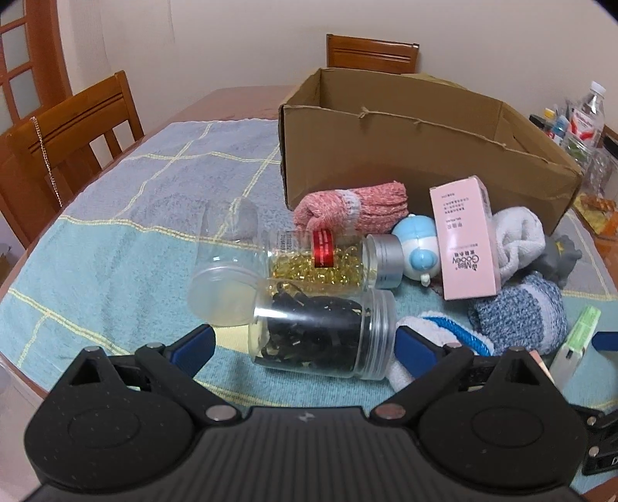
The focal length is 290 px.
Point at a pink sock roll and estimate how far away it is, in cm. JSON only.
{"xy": [372, 209], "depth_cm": 19.8}
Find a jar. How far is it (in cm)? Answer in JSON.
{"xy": [314, 328], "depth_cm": 14.4}
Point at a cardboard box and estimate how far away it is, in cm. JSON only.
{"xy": [350, 128], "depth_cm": 19.8}
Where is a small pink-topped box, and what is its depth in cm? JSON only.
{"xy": [462, 211], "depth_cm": 17.0}
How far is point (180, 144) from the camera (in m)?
0.403
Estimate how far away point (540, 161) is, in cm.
17.1
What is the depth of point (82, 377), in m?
0.067
